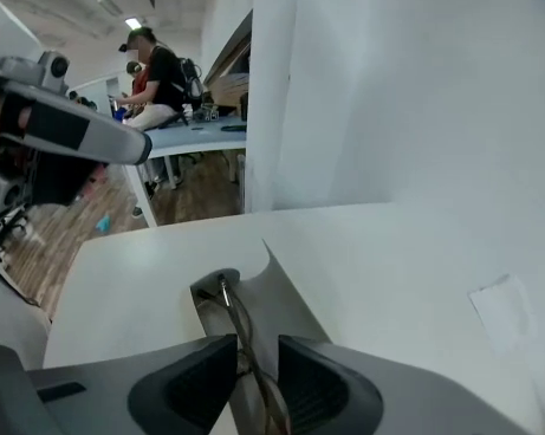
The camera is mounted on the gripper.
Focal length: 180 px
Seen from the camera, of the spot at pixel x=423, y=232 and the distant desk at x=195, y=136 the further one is the distant desk at x=195, y=136.
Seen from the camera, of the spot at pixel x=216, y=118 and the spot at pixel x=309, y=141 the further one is the spot at pixel x=216, y=118.
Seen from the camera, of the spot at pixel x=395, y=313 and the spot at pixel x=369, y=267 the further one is the spot at pixel x=369, y=267.
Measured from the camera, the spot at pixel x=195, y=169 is 231.7 cm away.
